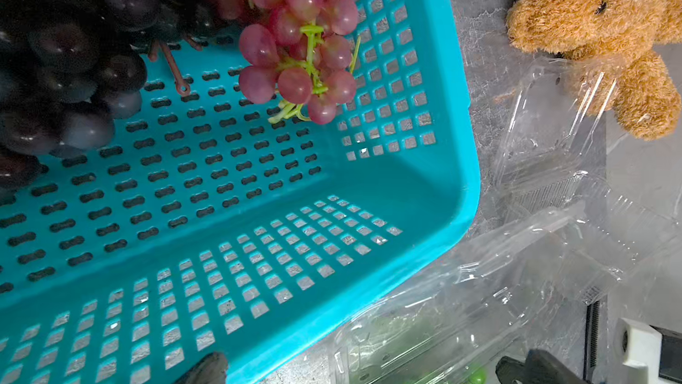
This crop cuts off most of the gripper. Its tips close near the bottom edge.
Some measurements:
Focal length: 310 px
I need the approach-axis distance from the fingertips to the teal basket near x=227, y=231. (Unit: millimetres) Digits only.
88
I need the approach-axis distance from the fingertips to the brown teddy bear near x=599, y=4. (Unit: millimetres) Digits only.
291
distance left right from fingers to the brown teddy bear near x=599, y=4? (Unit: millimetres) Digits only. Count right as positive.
221
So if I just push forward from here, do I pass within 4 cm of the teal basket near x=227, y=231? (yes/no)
No
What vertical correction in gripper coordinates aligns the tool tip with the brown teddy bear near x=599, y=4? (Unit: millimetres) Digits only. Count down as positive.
-113
